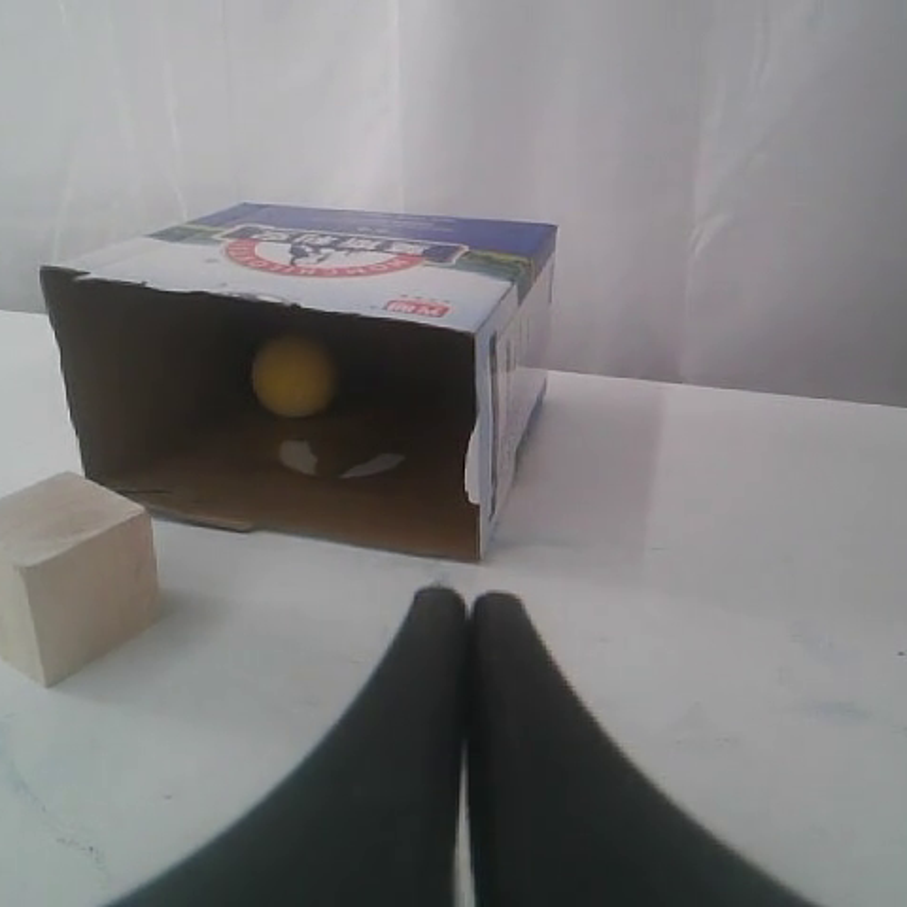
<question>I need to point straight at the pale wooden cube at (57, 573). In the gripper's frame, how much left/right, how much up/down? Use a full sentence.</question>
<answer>The sideways and vertical offset from the gripper's axis to the pale wooden cube at (57, 573) is 17.0 cm left and 12.9 cm down.</answer>
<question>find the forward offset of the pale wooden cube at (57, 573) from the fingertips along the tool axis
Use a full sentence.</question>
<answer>For the fingertips to be even with the pale wooden cube at (57, 573), the arm must advance 24.8 cm.</answer>
